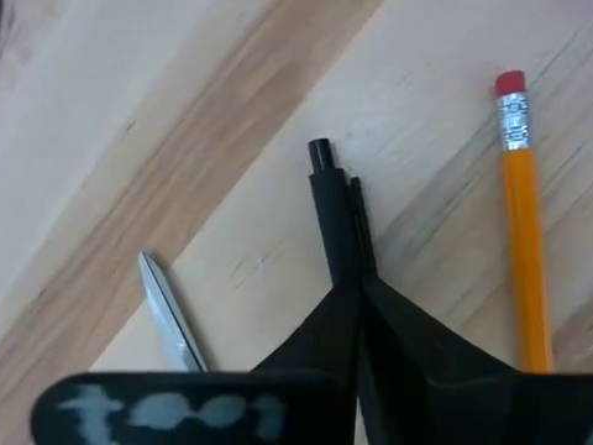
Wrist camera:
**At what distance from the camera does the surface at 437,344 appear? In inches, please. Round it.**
3 in

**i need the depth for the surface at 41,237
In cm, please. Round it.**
14 cm

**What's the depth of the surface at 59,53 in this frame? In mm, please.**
135 mm

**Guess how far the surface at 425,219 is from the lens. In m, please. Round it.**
0.11 m

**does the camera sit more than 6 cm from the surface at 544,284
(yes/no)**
yes

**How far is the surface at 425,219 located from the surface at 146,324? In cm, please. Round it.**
9 cm

